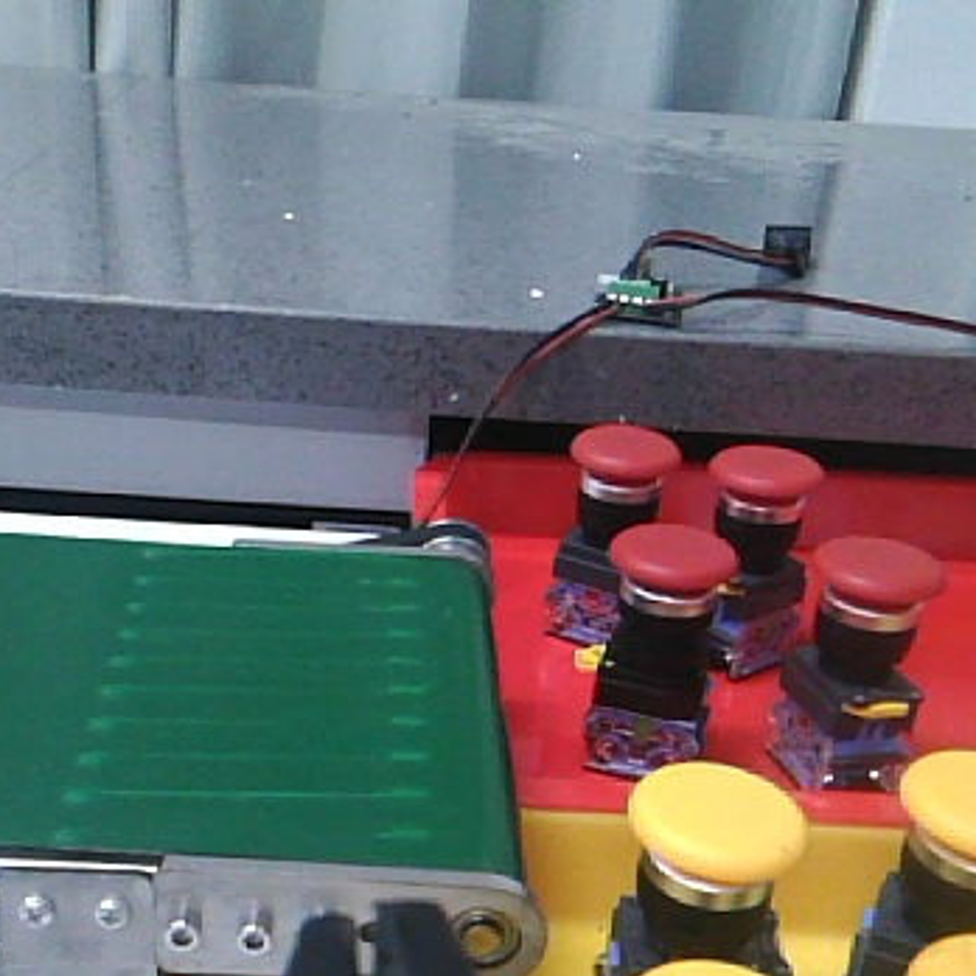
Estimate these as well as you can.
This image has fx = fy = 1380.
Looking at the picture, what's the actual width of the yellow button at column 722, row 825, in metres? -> Roughly 0.036 m.
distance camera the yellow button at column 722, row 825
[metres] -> I'd estimate 0.292 m.
